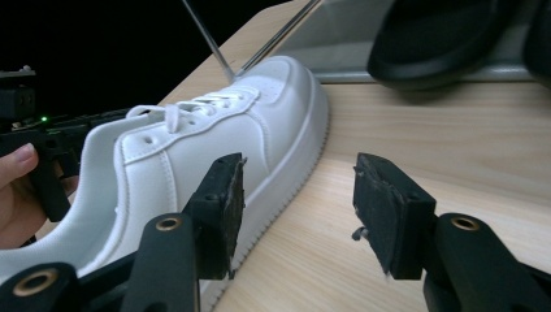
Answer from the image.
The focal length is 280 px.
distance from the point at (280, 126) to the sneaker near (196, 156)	6.8 centimeters
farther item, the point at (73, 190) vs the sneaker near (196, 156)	the point at (73, 190)
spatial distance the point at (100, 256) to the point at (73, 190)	24.0 centimeters
